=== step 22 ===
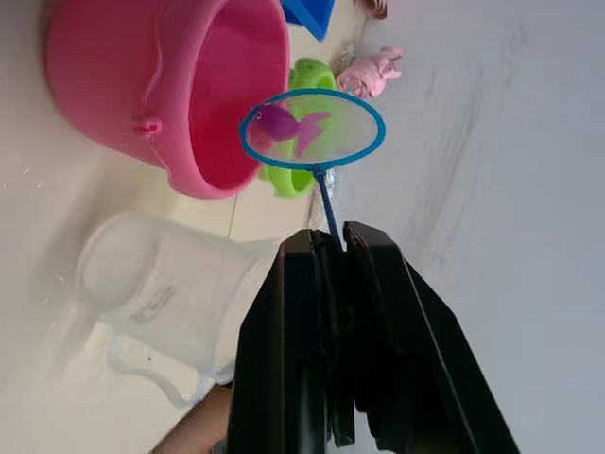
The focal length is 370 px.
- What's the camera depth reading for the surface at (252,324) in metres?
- 0.065 m
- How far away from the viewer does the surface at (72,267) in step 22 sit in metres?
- 0.261 m
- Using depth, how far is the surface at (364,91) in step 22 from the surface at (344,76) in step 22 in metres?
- 0.042 m
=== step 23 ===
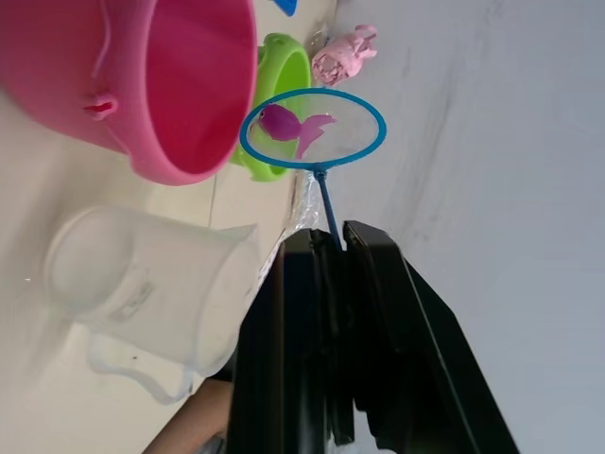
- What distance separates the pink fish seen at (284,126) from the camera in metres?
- 0.200 m
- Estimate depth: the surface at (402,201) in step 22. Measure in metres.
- 0.805 m
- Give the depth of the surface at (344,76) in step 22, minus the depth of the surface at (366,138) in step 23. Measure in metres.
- 0.440 m
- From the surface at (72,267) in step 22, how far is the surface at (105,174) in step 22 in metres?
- 0.069 m
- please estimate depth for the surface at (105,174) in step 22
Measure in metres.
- 0.262 m
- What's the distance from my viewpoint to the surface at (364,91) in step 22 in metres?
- 0.635 m
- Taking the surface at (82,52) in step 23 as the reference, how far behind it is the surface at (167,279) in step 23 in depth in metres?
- 0.090 m
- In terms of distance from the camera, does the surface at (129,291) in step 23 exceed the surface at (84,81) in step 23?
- yes
